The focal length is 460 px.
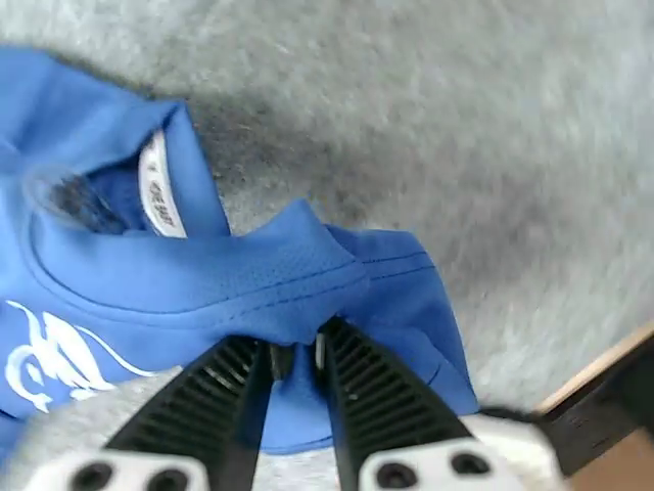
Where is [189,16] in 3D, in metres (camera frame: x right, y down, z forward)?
(-0.056, -0.099, 0.206)

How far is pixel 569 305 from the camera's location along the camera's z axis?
234mm

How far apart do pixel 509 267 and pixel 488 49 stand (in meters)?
0.102

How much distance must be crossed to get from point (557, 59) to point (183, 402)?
7.89 inches

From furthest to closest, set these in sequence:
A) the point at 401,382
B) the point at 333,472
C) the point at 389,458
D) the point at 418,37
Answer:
the point at 333,472 → the point at 418,37 → the point at 401,382 → the point at 389,458

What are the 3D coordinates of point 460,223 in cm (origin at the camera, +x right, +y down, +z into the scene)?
(7.0, -0.9, 22.6)

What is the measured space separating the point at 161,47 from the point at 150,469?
0.626 ft

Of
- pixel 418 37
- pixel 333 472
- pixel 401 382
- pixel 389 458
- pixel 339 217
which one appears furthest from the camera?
pixel 333 472

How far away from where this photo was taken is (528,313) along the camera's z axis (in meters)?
0.237

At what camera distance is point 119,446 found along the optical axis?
3.15 inches

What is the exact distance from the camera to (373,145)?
0.713 ft

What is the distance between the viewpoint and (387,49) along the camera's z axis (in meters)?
0.203

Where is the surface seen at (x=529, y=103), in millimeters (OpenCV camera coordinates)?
(94, -61, 206)

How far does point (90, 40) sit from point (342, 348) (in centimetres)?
19.1

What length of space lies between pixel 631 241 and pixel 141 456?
0.232 metres

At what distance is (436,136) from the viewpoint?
8.41 inches

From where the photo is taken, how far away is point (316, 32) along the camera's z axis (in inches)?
8.01

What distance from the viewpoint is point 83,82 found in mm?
193

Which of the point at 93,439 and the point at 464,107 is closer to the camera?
the point at 464,107

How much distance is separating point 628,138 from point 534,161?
41 millimetres

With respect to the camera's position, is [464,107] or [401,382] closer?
[401,382]

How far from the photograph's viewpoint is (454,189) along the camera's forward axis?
8.69 inches

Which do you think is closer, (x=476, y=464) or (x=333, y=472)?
(x=476, y=464)
